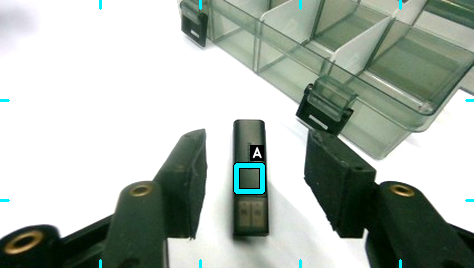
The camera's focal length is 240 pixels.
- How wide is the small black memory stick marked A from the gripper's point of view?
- 1.6 centimeters
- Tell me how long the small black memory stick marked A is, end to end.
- 6.0 centimeters
